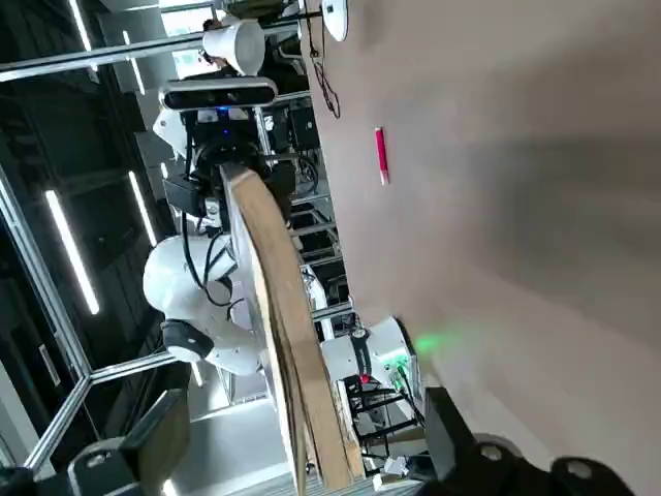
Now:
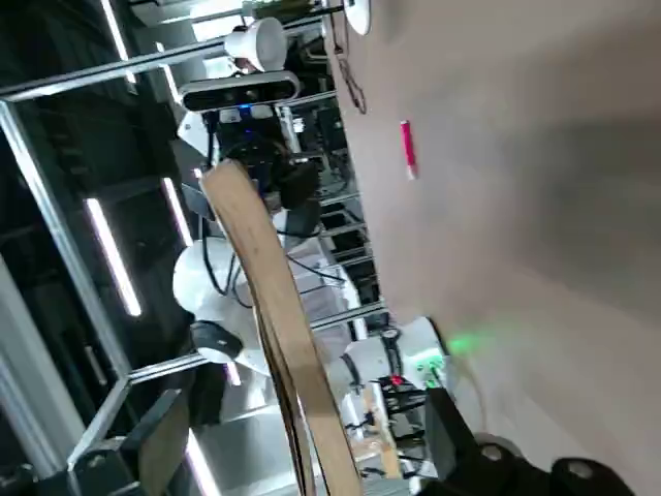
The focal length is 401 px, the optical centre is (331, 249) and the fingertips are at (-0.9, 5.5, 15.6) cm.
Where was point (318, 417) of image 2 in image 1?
[317, 407]
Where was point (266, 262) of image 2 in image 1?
[279, 260]
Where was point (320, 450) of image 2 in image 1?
[316, 436]
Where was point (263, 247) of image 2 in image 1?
[277, 245]
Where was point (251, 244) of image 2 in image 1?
[267, 242]
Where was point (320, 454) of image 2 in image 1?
[316, 439]
